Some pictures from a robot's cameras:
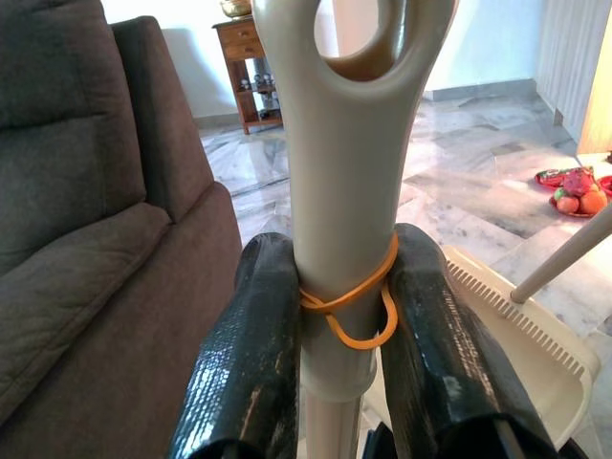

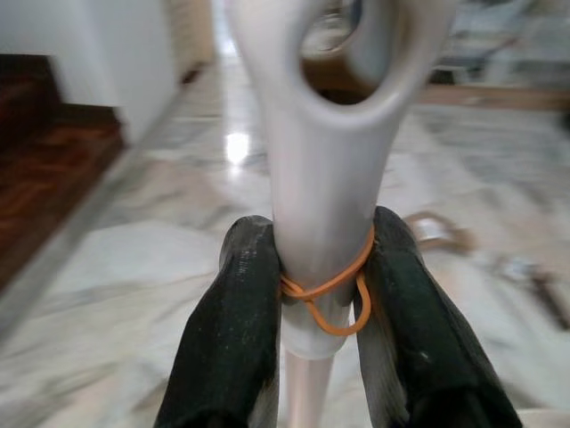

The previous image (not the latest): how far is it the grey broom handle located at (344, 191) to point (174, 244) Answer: 83.1cm.
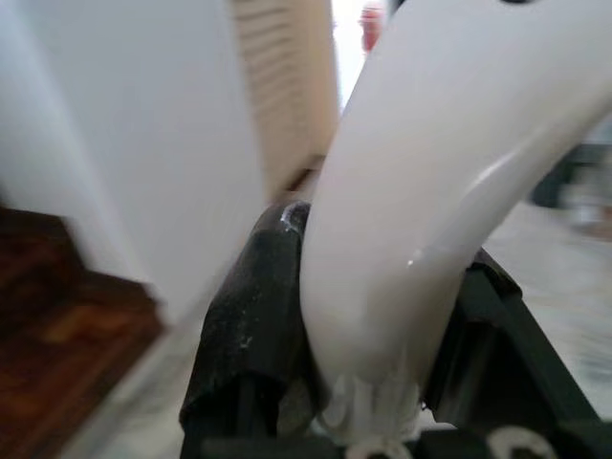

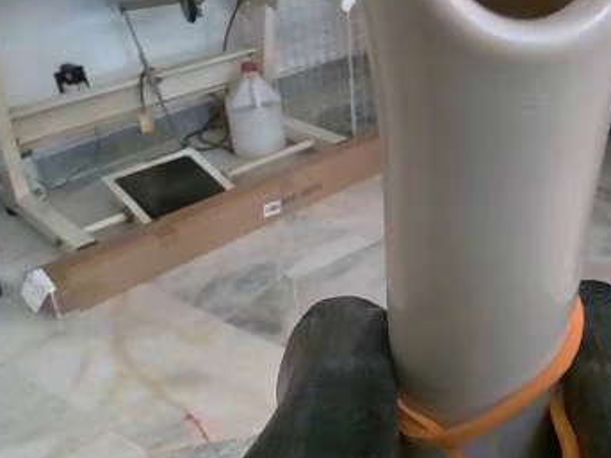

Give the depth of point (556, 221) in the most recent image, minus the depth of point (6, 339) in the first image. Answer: -44.1cm.
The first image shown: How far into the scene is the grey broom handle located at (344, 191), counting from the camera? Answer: 6.6cm.
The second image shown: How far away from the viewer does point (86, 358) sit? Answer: 86.2cm.
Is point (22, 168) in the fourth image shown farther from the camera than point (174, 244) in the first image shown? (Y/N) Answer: Y.
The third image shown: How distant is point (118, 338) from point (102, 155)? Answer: 39.6cm.
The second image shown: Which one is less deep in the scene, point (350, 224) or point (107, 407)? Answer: Point (350, 224).
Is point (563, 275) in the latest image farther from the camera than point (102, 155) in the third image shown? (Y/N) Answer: N.
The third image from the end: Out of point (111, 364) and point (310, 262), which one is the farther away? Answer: Point (111, 364).
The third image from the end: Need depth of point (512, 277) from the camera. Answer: 102.0cm.
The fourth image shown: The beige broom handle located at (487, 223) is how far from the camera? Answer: 6.8cm.
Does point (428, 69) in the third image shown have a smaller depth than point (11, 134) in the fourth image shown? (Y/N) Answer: Y.
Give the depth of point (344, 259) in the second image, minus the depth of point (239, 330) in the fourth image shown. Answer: -130.9cm.
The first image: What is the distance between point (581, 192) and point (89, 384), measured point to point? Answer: 152.5cm.
